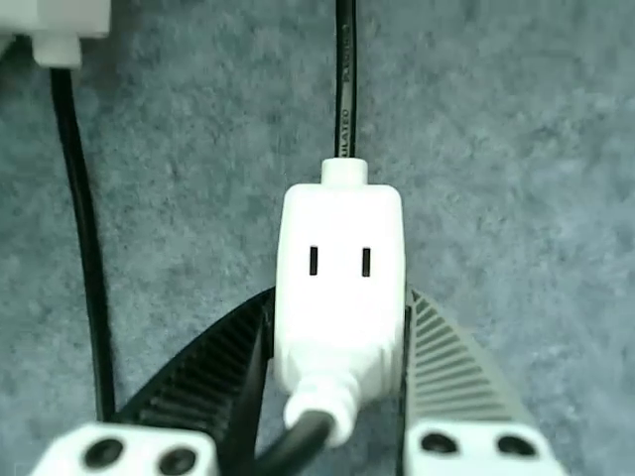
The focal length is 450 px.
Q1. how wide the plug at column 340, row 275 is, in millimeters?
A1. I'd say 32 millimeters.

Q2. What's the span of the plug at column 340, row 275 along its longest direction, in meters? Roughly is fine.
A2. Somewhere around 0.07 meters.

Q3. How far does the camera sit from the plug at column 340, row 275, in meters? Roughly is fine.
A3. It's roughly 0.11 meters from the lens.

